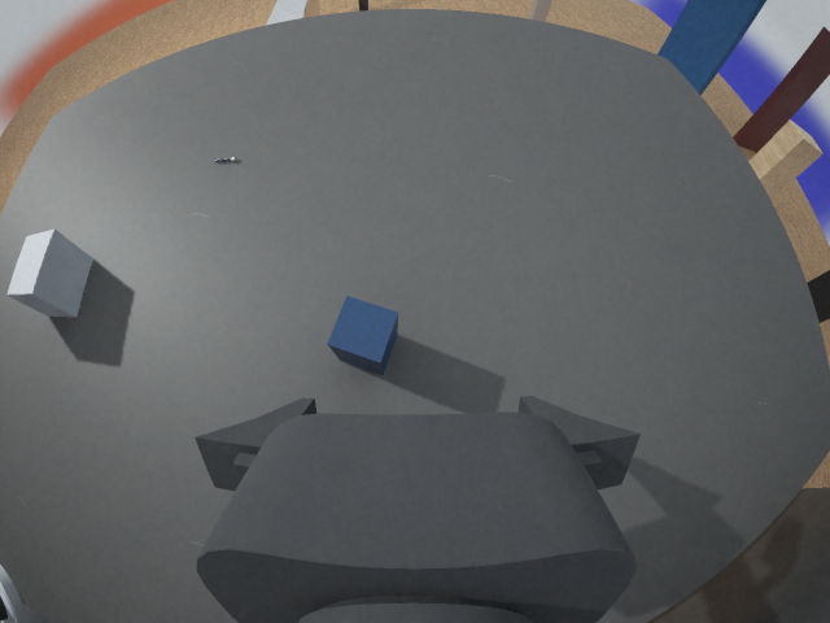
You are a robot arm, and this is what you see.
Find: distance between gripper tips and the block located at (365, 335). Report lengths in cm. approx 4.4cm
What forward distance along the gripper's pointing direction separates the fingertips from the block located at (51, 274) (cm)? Estimated 3.6cm.
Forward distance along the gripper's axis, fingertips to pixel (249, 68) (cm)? Something like 23.8cm.
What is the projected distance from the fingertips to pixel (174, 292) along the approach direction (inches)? Around 3.0in to go.
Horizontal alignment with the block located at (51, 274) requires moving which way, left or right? I'm going with left.
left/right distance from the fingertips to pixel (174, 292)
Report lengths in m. From here, 0.173m left.
